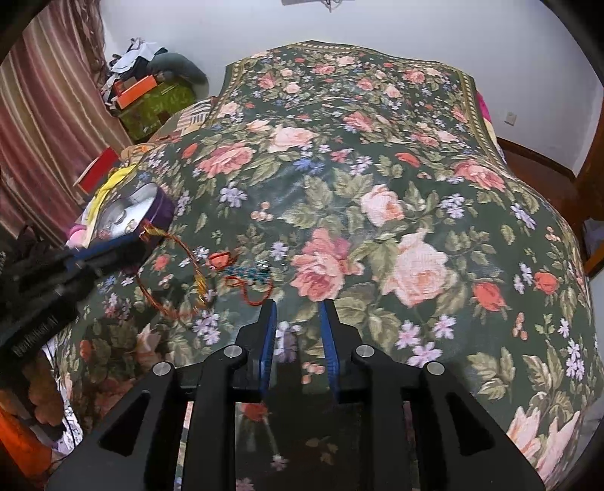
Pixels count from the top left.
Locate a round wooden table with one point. round wooden table not visible
